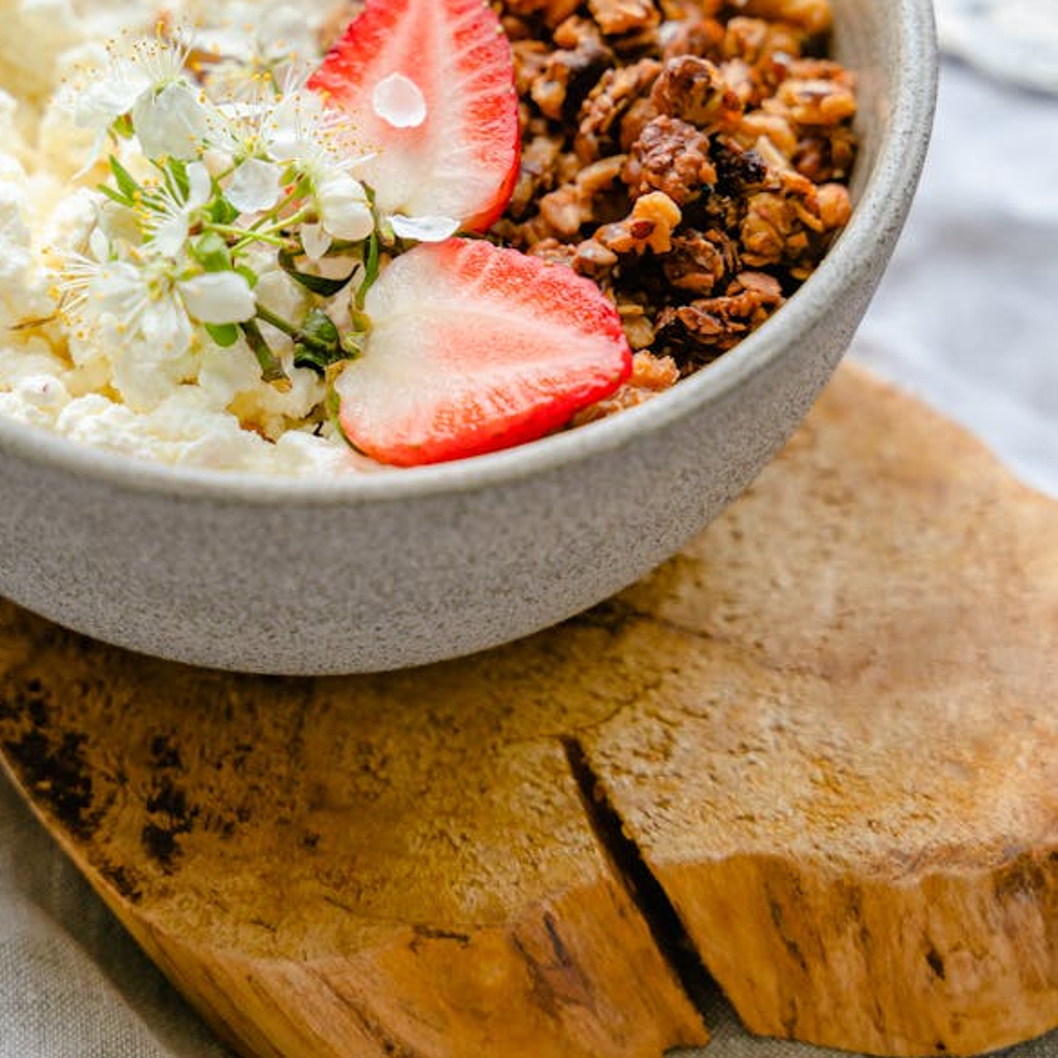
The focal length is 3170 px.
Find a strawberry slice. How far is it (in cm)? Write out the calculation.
Pixel: (478, 352)
Opposite edges: (336, 394), (616, 313)
Size in pixels = sqrt((616 - 336)^2 + (394 - 313)^2) = 291 px
Physical size ≈ 3.1 cm
Distance from the camera = focal length * physical size / size in pixels = 3170 * 3.1 / 291 = 33.8 cm
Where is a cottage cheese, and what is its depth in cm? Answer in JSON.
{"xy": [2, 151], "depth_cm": 36.4}
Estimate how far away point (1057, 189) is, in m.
0.435
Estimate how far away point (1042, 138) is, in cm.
44.0
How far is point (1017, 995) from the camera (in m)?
0.354
